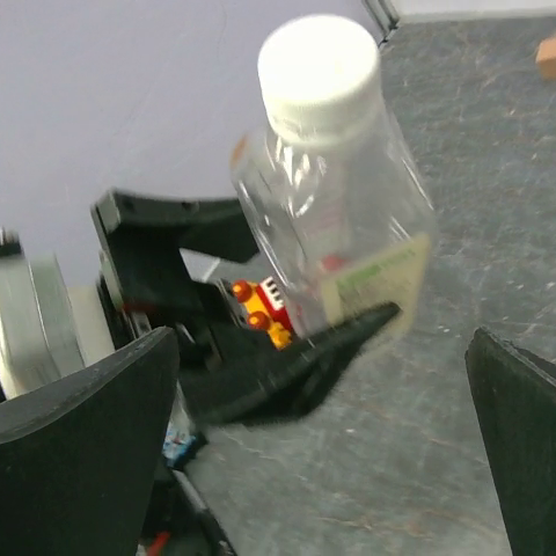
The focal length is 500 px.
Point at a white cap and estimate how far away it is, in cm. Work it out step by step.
Position in the image: (317, 55)
Endpoints: (260, 85), (379, 76)
Size in the image = √((379 - 260)² + (85 - 76)²) = 119 px
True size ≈ 3.8 cm
Depth = focal length × true size / size in the image = 500 × 3.8 / 119 = 16.0 cm
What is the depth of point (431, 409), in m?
0.440
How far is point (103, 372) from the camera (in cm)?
10.5
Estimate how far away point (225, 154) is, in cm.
78.7
